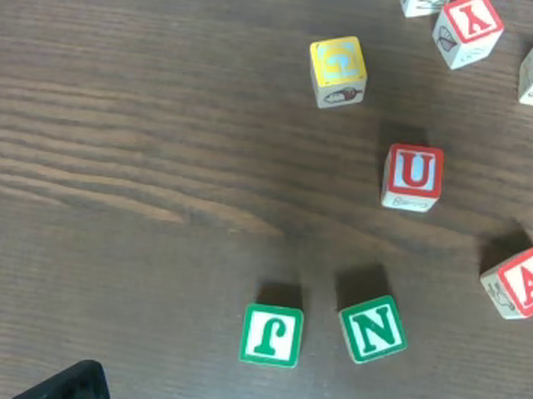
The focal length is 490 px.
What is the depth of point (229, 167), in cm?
30.9
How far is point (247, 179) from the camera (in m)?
0.308
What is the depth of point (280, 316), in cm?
25.8
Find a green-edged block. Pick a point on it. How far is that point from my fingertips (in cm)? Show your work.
Where the fingertips would meet: pixel (324, 391), depth ≈ 9.5 cm
Green-edged block: pixel (375, 336), depth ≈ 25.6 cm
Forward = object depth − fingertip depth = 25.6 − 9.5 = 16.1 cm
Right of the fingertips ≈ 2.5 cm
Down from the fingertips ≈ 2.8 cm
Total distance = √(forward² + right² + down²) = √(16.1² + 2.5² + 2.8²) = 16.5 cm
